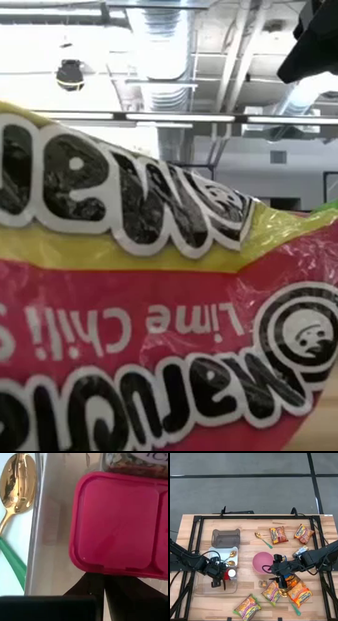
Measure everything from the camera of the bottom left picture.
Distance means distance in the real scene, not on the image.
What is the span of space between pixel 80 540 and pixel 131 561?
0.03 meters

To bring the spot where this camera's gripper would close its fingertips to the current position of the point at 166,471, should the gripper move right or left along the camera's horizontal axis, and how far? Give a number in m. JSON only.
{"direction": "right", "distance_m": 0.021}

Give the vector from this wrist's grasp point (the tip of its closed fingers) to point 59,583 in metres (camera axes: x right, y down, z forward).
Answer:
(-0.040, 0.027, 0.045)

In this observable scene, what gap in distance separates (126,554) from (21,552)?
116 millimetres

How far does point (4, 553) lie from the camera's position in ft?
0.49

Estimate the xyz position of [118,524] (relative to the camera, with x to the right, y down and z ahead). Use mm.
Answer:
(16, -6, 68)

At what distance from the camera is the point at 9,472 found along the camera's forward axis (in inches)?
5.46

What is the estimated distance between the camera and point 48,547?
151 mm

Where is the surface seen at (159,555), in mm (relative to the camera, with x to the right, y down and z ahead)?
(35, 8, 68)

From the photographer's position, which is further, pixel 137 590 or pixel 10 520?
pixel 10 520

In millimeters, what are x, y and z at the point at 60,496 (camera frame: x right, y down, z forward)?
(-23, -40, 148)

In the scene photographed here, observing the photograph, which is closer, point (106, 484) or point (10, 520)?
point (106, 484)

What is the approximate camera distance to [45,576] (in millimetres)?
152

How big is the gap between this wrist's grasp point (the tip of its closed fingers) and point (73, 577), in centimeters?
5.6

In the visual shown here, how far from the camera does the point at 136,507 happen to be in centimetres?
6.8

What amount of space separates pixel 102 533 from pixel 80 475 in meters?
0.10

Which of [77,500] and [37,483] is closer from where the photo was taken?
[77,500]

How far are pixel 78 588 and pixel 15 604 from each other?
0.03 m

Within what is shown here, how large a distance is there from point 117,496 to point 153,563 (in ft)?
0.12

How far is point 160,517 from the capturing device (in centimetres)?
6.8

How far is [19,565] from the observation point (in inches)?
5.88

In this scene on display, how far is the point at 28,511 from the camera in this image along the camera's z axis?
149 mm

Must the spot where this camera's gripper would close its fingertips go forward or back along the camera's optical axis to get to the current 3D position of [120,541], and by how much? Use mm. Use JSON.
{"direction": "back", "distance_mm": 41}

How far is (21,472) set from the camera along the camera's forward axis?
140mm

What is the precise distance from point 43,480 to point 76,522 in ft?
0.31
